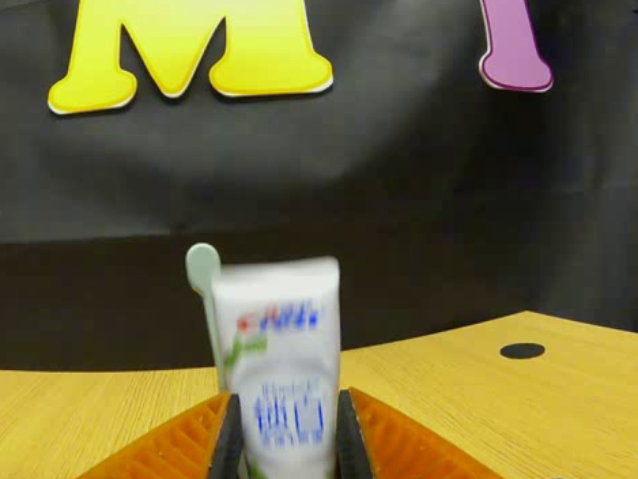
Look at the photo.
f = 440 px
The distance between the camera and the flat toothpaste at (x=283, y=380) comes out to 5 inches.
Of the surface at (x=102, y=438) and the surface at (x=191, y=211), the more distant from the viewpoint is the surface at (x=191, y=211).
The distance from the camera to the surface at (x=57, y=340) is 14 inches.
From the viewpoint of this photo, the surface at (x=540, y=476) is 7 inches away.
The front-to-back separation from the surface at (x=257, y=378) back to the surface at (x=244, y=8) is 12 inches.
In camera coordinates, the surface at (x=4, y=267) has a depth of 13 inches.
